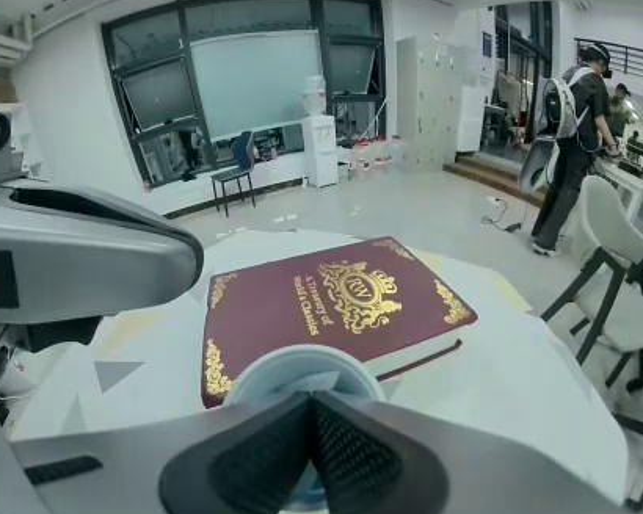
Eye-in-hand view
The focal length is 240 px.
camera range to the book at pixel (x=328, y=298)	21 cm.
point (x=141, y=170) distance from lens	248 cm.
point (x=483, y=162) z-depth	307 cm.
